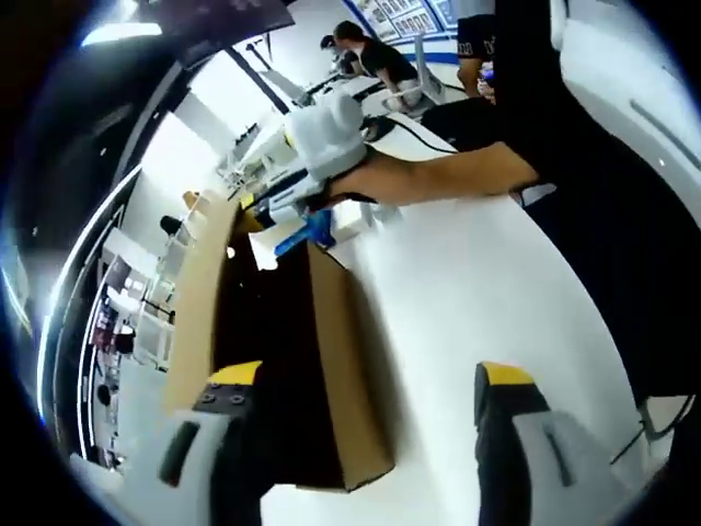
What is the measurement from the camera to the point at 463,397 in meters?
0.192

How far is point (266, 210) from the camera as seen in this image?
0.234 metres

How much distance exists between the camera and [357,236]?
15.43 inches

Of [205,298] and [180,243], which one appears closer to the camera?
[205,298]

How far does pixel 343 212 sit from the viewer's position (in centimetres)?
40.3

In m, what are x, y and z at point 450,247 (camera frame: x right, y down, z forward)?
(0.110, -0.025, 0.287)

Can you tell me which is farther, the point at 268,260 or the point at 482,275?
the point at 268,260

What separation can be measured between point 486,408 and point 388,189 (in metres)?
0.228

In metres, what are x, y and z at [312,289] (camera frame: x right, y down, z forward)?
(-0.055, 0.024, 0.231)

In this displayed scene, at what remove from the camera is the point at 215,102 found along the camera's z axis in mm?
2683

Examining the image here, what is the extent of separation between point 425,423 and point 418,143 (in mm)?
504

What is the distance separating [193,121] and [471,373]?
16.821ft

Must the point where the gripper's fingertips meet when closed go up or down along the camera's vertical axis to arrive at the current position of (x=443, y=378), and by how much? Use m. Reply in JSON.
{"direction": "down", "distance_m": 0.068}

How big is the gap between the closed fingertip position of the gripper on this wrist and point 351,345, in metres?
0.138

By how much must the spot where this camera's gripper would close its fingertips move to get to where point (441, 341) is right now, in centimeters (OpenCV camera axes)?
(8.6, 3.2, 11.2)

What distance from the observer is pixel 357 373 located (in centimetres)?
24.0

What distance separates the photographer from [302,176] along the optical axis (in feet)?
0.827

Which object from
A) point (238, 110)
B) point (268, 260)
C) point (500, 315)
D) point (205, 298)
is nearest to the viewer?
point (205, 298)

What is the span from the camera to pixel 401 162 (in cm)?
24.0

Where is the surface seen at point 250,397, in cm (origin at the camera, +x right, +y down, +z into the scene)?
(-4.6, 5.1, 7.1)

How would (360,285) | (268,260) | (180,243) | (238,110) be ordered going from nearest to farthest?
(360,285) → (268,260) → (180,243) → (238,110)

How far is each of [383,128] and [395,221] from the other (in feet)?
1.125

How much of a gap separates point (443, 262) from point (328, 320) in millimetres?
159

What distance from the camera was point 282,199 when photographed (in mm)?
231

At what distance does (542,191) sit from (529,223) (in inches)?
6.49

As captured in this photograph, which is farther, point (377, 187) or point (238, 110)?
point (238, 110)

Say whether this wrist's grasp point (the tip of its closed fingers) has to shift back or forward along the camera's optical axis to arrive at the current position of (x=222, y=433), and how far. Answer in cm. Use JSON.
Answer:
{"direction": "back", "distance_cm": 7.6}
